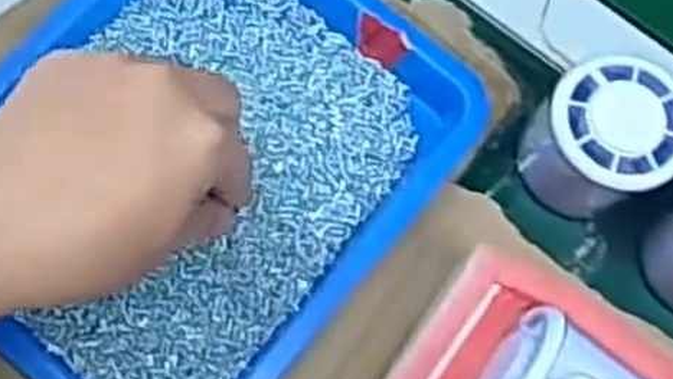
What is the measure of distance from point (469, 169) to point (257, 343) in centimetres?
13.3

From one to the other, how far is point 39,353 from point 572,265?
0.769ft

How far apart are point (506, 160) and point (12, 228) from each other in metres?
0.24

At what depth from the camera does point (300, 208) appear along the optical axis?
44.7cm

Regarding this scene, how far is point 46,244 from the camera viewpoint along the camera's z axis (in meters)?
0.33

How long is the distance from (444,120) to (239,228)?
0.10 metres

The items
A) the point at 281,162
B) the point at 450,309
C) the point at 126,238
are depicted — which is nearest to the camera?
the point at 126,238

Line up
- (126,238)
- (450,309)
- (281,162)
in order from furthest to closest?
(281,162) > (450,309) > (126,238)

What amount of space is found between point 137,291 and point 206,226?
40mm

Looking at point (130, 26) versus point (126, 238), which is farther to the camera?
point (130, 26)

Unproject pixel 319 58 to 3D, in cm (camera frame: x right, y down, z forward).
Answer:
(-0.8, -6.0, 47.4)

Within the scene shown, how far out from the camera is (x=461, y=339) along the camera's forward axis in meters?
0.41

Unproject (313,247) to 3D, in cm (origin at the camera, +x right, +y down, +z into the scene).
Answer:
(-1.0, 2.4, 44.0)

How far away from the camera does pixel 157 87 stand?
0.36 meters

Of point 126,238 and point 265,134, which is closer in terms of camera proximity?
point 126,238

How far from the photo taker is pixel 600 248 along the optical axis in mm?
477

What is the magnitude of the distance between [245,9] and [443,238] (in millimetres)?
137

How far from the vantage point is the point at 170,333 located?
0.43m

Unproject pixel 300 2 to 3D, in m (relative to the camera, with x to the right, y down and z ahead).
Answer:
(-0.017, -0.087, 0.480)

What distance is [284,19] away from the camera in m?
0.48

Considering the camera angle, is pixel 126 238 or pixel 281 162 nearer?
pixel 126 238

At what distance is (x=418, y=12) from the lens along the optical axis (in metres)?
0.49

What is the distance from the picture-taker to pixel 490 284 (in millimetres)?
412
